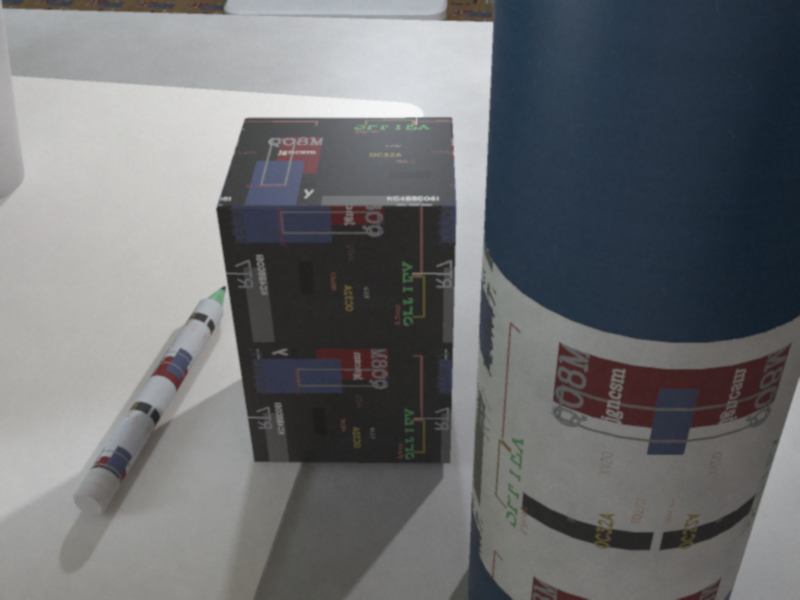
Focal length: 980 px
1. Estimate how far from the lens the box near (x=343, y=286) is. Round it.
34 centimetres
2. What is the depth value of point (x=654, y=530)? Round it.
26 centimetres
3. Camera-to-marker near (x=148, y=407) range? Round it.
41 centimetres
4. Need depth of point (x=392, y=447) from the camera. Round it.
39 centimetres
